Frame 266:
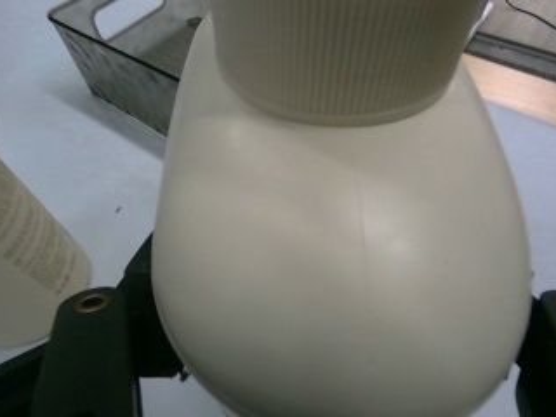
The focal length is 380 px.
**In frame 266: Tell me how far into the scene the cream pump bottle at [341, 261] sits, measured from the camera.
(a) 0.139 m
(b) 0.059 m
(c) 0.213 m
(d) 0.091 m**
b

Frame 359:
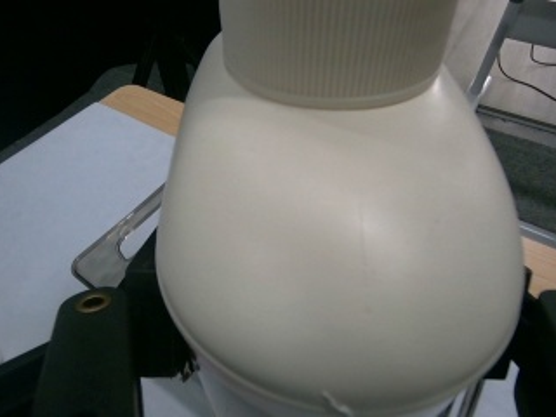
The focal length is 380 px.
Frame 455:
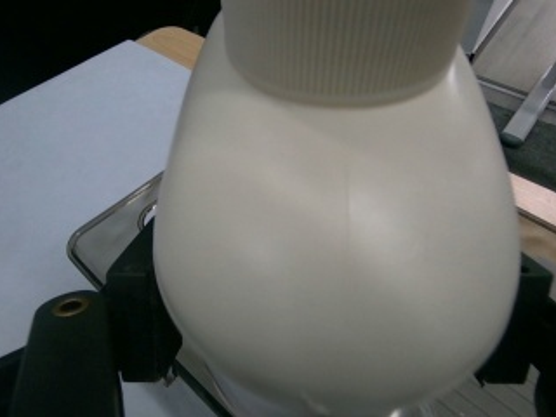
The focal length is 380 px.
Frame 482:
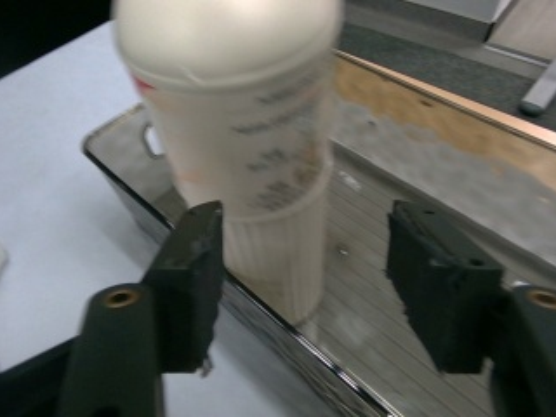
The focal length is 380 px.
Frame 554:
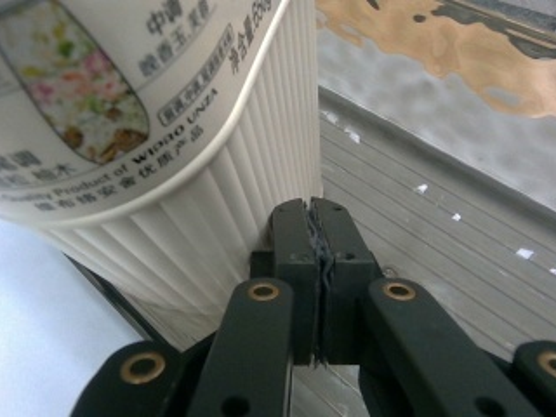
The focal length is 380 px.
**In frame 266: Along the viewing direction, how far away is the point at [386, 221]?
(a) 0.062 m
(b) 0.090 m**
a

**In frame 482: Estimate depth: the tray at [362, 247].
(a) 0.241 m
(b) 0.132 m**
a

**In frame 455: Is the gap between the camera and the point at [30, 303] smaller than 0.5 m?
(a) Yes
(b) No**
a

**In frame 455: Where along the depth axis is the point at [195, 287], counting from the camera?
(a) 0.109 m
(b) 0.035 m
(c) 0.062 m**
c

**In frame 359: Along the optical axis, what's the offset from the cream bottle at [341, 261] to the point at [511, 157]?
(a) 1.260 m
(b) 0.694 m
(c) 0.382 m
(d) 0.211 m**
a

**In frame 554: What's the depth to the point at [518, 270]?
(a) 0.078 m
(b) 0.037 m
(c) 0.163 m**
c

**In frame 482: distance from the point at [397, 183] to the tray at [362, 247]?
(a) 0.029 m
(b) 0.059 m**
b

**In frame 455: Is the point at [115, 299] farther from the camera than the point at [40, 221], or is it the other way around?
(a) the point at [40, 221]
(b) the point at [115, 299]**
a

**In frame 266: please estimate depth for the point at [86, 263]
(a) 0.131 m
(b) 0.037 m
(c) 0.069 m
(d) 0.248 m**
d

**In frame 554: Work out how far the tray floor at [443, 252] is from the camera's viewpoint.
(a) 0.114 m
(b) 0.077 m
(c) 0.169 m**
c

